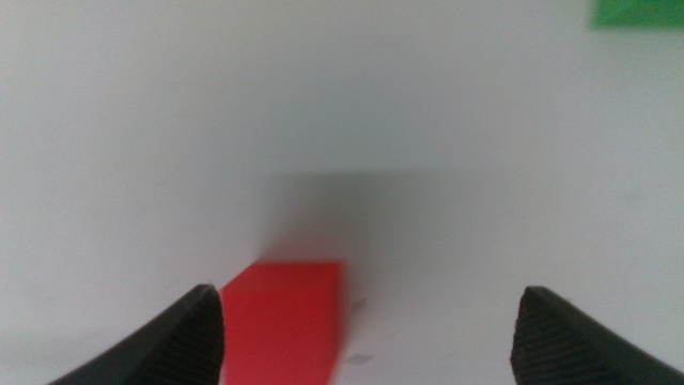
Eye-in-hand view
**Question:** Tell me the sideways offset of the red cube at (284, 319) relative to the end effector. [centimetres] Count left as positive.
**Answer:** +2.8

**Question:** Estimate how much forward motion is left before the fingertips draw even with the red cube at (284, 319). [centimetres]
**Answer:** 6.3

